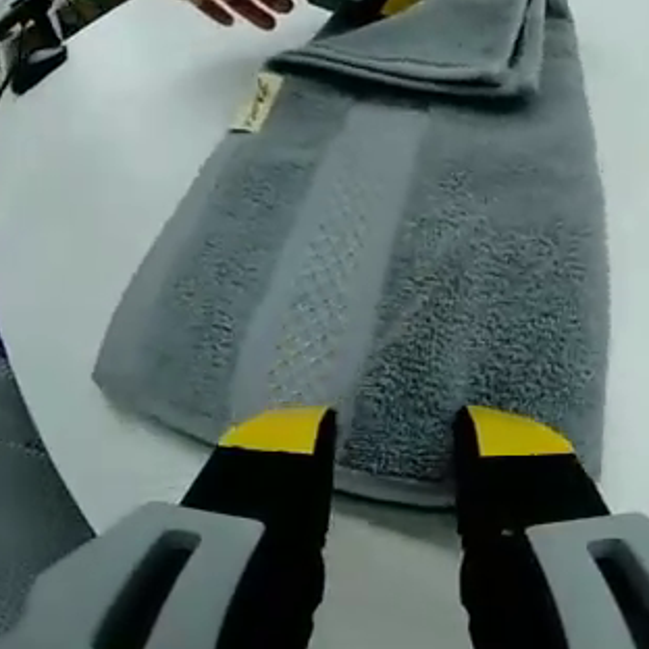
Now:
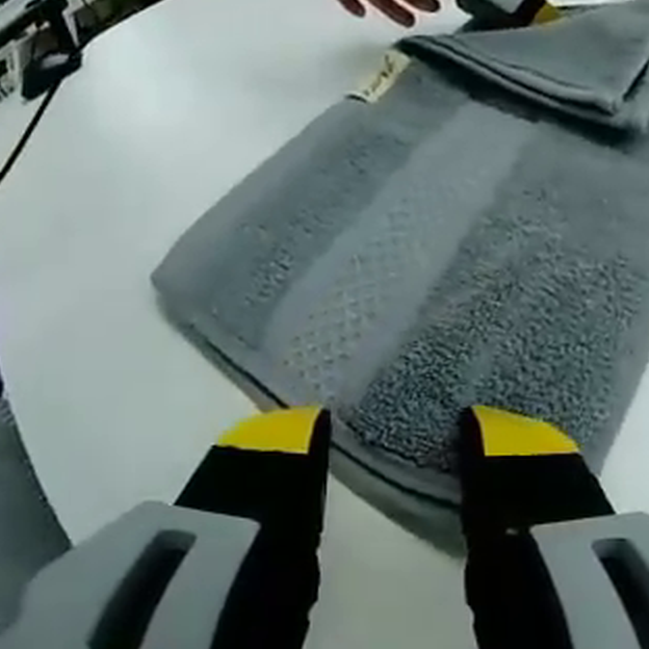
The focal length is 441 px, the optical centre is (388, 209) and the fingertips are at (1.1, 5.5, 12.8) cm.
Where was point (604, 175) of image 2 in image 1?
[512, 145]
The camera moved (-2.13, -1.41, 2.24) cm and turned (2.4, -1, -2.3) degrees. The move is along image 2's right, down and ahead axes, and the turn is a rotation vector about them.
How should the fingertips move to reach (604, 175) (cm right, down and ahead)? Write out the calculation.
Match in image 1: (512, 145)
Lens distortion: too large to triangulate
Depth by eye: about 16.9 cm
Right of the camera: about 9.0 cm
Down from the camera: about -1.4 cm
Offset = (right, down, depth) - fingertips = (9.0, -1.4, 16.9) - (1.1, 5.5, 12.8) = (7.9, -6.9, 4.1) cm
Would the fingertips close on that exact spot? no
